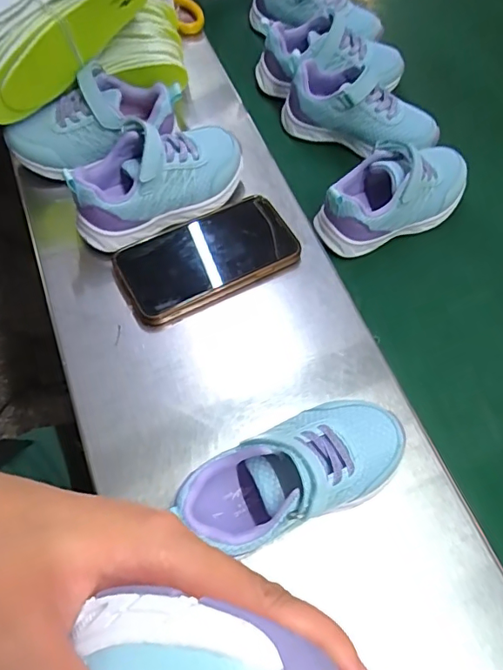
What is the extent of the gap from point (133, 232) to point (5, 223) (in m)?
0.985

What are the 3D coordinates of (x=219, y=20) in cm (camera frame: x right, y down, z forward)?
(-4.2, -41.8, 66.5)

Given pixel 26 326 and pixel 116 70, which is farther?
pixel 26 326

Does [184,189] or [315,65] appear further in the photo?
[315,65]

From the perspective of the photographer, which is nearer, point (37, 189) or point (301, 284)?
point (301, 284)

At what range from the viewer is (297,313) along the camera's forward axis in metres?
0.423

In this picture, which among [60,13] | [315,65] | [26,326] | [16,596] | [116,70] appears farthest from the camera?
[26,326]

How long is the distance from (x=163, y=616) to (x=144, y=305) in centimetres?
29.8

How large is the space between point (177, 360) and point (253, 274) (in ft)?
0.324

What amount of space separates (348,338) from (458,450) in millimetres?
125

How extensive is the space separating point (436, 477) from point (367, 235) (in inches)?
8.66

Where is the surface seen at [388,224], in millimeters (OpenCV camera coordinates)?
(126, -101, 459)

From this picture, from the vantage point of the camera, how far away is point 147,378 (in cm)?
38.6

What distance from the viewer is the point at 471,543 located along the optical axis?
0.346 metres

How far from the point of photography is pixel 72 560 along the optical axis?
5.83 inches

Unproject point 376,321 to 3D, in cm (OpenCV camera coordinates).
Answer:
(11.3, -1.2, 45.3)

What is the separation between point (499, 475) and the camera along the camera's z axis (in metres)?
0.393

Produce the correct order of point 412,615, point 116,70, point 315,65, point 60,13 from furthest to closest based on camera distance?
point 315,65 → point 116,70 → point 60,13 → point 412,615

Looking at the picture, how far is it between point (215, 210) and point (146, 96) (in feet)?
0.413

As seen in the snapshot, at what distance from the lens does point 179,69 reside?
0.469 metres

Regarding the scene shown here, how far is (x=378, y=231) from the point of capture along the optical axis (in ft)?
1.514

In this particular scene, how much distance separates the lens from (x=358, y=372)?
0.398 metres

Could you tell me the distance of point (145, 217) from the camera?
428 millimetres
